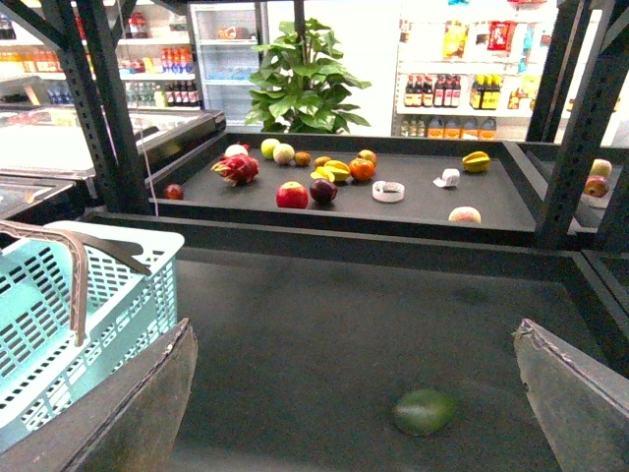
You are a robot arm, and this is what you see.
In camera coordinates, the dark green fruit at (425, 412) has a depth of 0.518 m.
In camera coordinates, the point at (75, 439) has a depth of 0.062 m.
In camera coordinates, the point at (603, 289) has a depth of 0.704 m.
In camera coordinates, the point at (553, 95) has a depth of 1.630 m.
